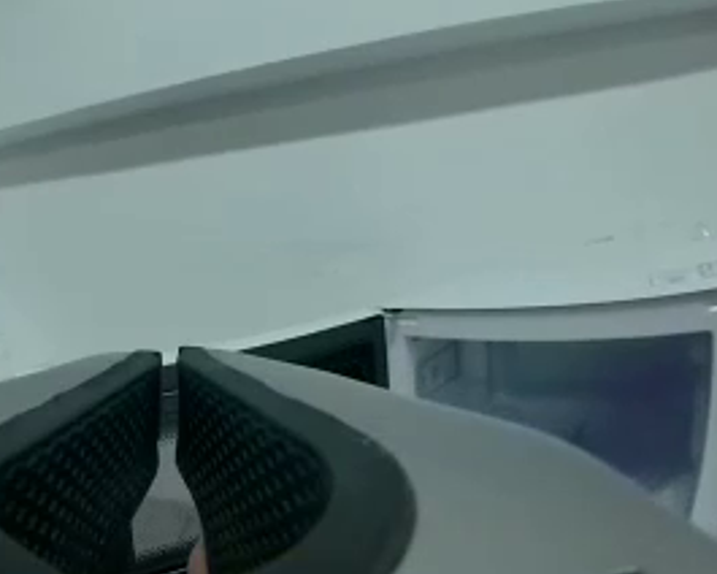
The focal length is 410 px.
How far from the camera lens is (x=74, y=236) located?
3.314ft

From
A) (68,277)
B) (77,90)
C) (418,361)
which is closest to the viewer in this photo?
(418,361)

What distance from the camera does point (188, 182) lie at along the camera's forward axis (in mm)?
991

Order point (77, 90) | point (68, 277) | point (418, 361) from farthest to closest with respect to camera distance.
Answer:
1. point (68, 277)
2. point (77, 90)
3. point (418, 361)

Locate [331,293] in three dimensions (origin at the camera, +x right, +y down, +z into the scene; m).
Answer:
(-0.063, 0.017, 1.027)

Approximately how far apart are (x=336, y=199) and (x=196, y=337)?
1.650ft

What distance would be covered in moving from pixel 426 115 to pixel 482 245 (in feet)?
1.072

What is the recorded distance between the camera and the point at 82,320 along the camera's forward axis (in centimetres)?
104.3

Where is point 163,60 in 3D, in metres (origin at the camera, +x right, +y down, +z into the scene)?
(-0.438, -0.533, 0.799)

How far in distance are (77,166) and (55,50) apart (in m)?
0.369

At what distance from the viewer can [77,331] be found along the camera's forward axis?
41.29 inches

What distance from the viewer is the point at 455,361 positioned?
656 mm

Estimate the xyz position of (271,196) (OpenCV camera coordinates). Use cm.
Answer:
(-20.5, -21.8, 99.8)

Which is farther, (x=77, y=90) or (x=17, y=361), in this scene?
(x=17, y=361)

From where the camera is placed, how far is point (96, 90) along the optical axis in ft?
2.642

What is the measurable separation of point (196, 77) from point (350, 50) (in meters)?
0.365

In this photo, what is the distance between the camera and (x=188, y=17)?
78.7cm

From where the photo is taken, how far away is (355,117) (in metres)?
0.977

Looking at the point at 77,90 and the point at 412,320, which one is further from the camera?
the point at 77,90

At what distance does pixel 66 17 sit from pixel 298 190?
853 millimetres

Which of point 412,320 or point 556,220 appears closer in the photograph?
point 412,320

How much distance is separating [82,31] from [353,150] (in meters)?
0.821

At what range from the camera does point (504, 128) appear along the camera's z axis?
0.985 meters
